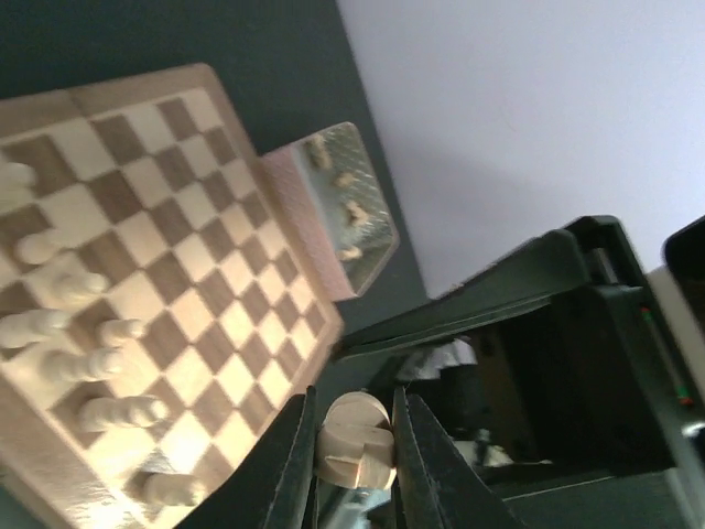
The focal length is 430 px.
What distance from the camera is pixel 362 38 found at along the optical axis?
77.9cm

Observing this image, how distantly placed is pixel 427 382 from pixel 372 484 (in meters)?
0.48

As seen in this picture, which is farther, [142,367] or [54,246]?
[142,367]

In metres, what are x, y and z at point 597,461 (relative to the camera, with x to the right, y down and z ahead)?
(0.073, 0.059, 0.129)

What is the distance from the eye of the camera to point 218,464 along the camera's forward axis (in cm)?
29.5

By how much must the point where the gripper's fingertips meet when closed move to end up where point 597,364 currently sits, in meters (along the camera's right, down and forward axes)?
(0.074, -0.003, 0.036)

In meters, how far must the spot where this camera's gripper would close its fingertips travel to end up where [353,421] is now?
0.002

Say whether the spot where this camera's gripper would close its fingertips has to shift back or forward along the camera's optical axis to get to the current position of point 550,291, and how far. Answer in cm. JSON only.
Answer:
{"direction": "forward", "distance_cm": 3.1}

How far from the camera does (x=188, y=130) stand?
13.20 inches

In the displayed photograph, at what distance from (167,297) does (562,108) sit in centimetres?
66.1

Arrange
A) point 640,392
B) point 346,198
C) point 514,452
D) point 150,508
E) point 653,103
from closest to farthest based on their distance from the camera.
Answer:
point 640,392 → point 514,452 → point 150,508 → point 346,198 → point 653,103

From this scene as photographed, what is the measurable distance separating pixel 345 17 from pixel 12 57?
25.29 inches

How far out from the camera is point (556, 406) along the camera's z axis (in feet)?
0.50

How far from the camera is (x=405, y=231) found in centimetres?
77.2

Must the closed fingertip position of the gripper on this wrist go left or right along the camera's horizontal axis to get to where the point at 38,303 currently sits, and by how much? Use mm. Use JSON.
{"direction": "left", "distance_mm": 163}

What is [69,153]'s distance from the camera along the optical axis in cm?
25.0

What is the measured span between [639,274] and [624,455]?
0.184 ft

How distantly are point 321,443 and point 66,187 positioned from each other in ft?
0.76

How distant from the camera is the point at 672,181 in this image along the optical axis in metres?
0.65

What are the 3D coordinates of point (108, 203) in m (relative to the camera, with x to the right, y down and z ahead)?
(-0.152, -0.039, 0.264)

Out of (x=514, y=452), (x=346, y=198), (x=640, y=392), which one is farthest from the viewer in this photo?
(x=346, y=198)

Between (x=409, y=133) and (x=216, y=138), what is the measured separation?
499mm

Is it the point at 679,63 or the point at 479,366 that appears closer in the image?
the point at 479,366

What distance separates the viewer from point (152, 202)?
292mm

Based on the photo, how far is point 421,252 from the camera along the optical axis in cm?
84.4

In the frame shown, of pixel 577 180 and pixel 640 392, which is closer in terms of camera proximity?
pixel 640 392

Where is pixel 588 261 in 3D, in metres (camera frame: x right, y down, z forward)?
(0.079, -0.002, 0.145)
